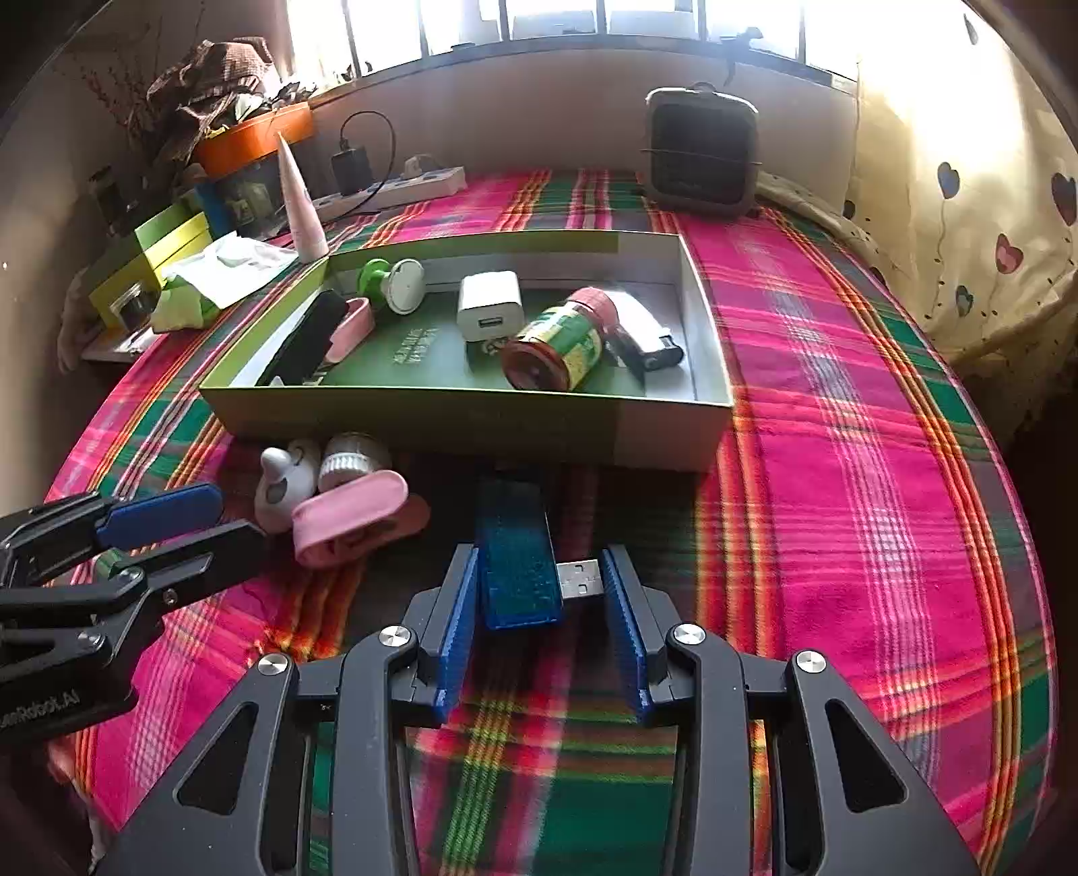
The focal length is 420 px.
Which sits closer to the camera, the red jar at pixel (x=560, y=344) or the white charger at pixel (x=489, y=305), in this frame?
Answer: Closer: the red jar
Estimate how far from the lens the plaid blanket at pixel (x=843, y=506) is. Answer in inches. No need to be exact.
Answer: About 5 in.
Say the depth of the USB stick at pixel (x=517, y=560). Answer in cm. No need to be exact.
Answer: 12 cm, roughly.
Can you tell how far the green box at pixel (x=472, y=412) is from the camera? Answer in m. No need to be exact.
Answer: 0.14 m, roughly.
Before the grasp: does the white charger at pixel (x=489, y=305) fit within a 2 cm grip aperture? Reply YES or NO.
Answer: NO
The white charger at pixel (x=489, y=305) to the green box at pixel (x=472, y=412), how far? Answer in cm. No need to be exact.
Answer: Straight line: 8 cm.
